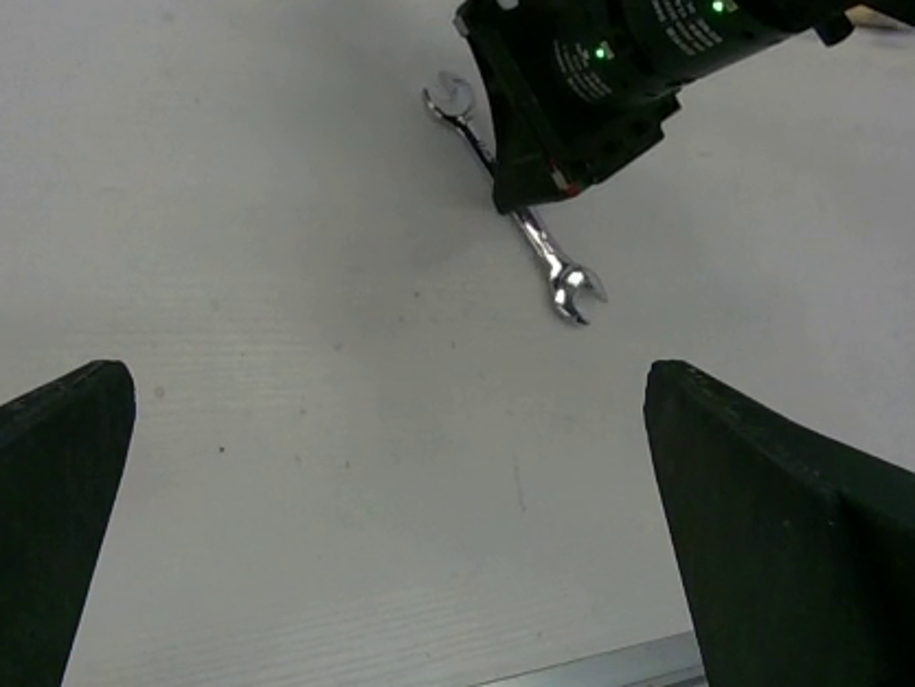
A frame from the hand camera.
end effector lateral offset to the small wrench = 2.3 centimetres right
the small wrench depth along approach from fingertips = 28.7 centimetres
